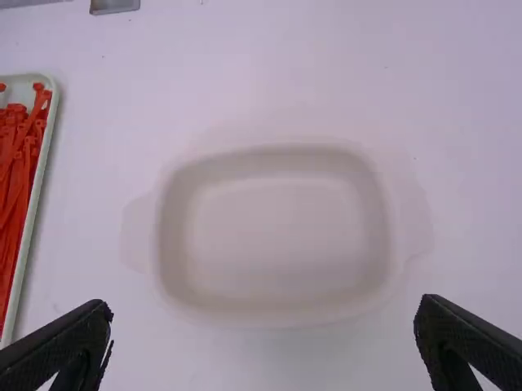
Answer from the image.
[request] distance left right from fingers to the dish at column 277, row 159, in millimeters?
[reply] right: 12 mm
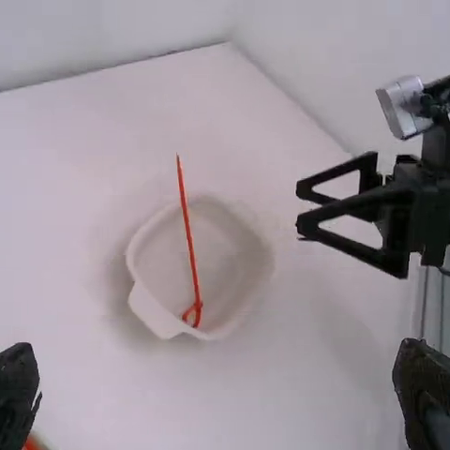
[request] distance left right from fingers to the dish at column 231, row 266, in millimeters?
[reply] right: 20 mm
